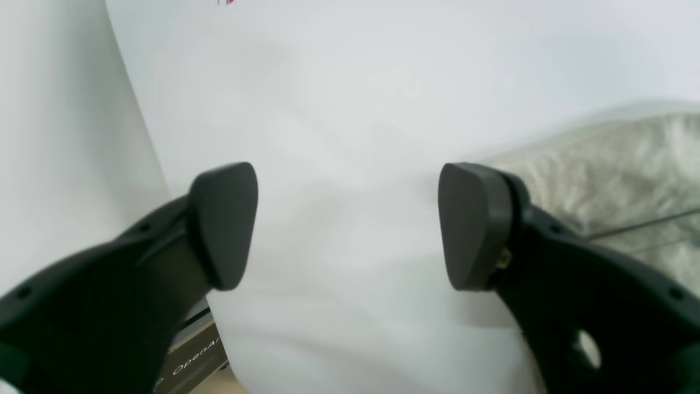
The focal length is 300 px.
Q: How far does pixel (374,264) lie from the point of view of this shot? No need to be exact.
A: I'd say 21 cm.
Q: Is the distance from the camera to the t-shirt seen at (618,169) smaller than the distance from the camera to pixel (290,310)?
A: Yep
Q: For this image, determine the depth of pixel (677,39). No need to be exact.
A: Looks like 11 cm.
